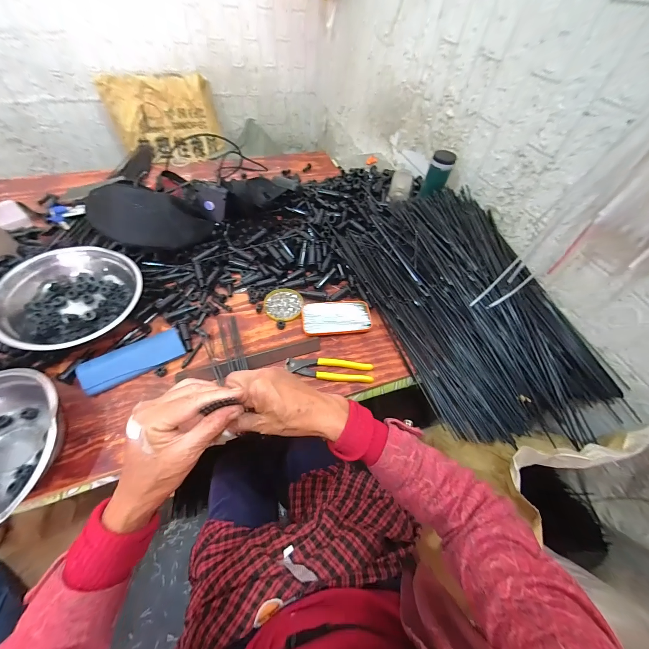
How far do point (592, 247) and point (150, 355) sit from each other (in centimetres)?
85.8

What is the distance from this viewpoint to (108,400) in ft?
1.564

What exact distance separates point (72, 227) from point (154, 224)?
0.904 feet

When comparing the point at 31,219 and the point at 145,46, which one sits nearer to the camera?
the point at 31,219

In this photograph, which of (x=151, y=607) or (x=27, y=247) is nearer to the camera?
(x=27, y=247)

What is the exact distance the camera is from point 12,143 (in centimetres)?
133.5

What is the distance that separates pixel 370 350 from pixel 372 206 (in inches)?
17.24

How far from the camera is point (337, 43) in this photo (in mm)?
1223

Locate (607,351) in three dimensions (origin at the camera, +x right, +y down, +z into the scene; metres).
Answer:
(0.550, 0.051, 0.532)

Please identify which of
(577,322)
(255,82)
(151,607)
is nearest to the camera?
(577,322)

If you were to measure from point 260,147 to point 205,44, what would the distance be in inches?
17.90

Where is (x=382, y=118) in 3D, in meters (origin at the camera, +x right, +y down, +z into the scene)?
(0.221, -0.789, 1.048)

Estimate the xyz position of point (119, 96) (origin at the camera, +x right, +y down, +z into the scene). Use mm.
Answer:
(-910, -1012, 1216)

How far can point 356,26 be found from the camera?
3.412 feet

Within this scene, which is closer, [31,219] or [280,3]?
[31,219]

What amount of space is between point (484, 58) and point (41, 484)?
1156mm

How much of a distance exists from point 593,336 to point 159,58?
195.3 centimetres

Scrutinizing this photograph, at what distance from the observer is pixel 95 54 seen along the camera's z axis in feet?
4.029

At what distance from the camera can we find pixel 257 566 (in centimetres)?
44.5

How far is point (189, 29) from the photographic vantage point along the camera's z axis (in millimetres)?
1235

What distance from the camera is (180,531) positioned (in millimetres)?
952

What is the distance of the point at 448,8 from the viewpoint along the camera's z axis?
0.685 m

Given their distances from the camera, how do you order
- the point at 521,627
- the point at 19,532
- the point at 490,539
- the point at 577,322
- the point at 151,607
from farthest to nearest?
1. the point at 151,607
2. the point at 19,532
3. the point at 577,322
4. the point at 490,539
5. the point at 521,627
